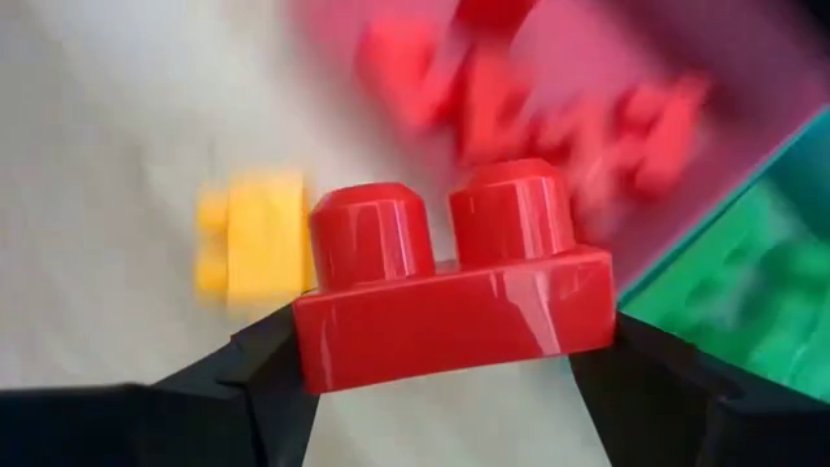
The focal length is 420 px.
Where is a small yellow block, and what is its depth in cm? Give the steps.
Position in the image: (257, 213)
Edges: (245, 177), (257, 304)
Size in pixels = √((257 - 245)² + (304 - 177)²) = 128 px
True size ≈ 6.4 cm
Depth = focal length · true size / size in pixels = 420 · 6.4 / 128 = 21.0 cm
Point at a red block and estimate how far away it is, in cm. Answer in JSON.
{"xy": [402, 318], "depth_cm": 7.3}
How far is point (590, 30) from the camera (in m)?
0.268
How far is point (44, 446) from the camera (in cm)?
3.5
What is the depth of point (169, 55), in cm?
24.5
